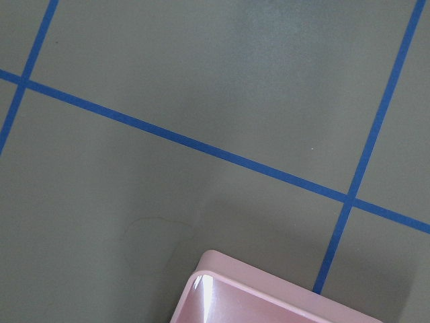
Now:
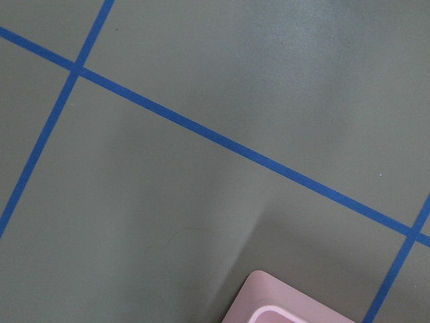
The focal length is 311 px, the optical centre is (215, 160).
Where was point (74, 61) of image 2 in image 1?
[20, 75]
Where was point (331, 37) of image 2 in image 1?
[253, 28]
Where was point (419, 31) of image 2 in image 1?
[331, 14]
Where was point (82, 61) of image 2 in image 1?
[27, 74]
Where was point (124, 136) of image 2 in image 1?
[73, 139]
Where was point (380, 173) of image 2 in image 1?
[312, 147]
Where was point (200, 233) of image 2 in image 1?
[153, 221]
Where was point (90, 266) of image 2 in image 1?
[53, 264]
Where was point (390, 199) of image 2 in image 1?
[324, 170]
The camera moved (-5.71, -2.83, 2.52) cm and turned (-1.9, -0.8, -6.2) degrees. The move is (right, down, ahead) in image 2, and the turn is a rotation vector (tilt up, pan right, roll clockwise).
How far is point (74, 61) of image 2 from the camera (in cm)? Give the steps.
Match in image 1: (20, 75)
Lens distortion: small
With the camera's turn undone = (20, 75) rotated by (1.9, 0.8, 6.2) degrees = (35, 44)
Shift in x = 35 − 74 = -39 px
Pixels from centre = 35 − 215 = -180 px
Depth = (focal length × move right − pixels from centre × move ahead) ÷ shift = (311 × (-5.71) − (-180) × 2.52) ÷ (-39) = (-1775.81 − (-453.6)) ÷ (-39) = -1322.21 ÷ (-39) = 33.9 cm
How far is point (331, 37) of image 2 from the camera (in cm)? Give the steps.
Match in image 1: (253, 28)
Lens distortion: small
With the camera's turn undone = (253, 28) rotated by (1.9, 0.8, 6.2) degrees = (273, 21)
Shift in x = 273 − 331 = -58 px
Pixels from centre = 273 − 215 = 58 px
Depth = (focal length × move right − pixels from centre × move ahead) ÷ shift = (311 × (-5.71) − 58 × 2.52) ÷ (-58) = (-1775.81 − 146.16) ÷ (-58) = -1921.97 ÷ (-58) = 33.1 cm
